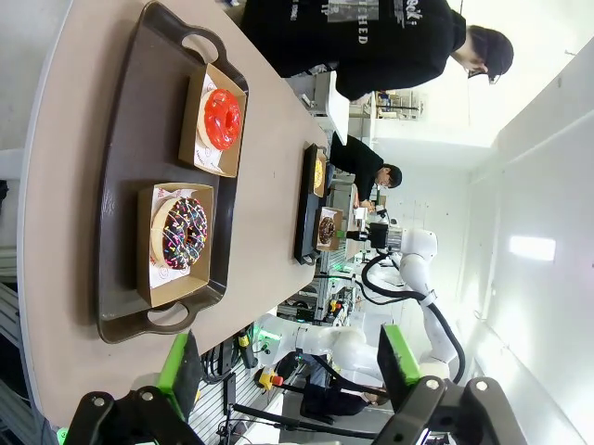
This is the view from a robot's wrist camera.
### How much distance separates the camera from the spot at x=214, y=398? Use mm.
Approx. 915 millimeters

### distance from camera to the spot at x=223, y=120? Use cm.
Approx. 46.3 centimeters

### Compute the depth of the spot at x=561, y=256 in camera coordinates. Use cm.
Approx. 205.2 centimeters

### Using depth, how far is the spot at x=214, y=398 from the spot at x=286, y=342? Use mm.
Approx. 354 millimeters

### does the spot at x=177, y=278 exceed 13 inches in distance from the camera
Yes

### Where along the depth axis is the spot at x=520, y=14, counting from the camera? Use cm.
Approx. 230.5 centimeters

